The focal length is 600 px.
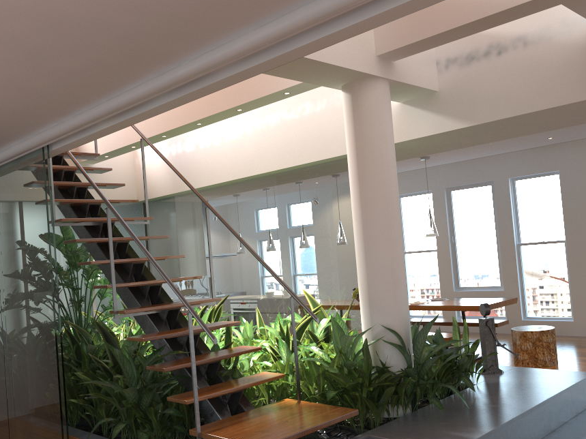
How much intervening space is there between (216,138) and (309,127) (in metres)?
1.33

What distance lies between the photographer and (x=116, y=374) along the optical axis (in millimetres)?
4077

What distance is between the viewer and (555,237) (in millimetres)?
8737

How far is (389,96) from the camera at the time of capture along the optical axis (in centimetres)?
412

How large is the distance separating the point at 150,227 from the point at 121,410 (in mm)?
4198

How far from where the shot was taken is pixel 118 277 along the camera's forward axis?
4.30 metres

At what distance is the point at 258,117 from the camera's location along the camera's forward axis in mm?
5931

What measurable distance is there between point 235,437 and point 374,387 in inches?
40.9

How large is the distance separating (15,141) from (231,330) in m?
2.01

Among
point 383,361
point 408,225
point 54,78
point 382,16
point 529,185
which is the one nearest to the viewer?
point 382,16

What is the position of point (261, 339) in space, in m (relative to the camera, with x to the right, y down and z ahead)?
(-0.29, 1.09, 5.50)

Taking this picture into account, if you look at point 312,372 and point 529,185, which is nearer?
point 312,372

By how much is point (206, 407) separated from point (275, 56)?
7.07ft

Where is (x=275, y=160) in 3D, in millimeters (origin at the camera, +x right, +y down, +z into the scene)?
(-163, -561, 5776)

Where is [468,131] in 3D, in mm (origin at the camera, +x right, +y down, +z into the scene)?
(1314, -661, 4566)

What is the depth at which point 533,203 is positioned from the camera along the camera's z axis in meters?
8.96

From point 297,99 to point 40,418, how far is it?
3374 millimetres

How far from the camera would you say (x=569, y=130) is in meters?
6.46

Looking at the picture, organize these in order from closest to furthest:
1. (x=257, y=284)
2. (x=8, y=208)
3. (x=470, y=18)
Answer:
(x=470, y=18) < (x=8, y=208) < (x=257, y=284)

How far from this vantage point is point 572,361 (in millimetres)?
6787

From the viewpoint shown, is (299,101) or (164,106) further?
(299,101)

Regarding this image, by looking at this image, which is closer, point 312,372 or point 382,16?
point 382,16

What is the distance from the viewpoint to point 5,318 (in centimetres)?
449
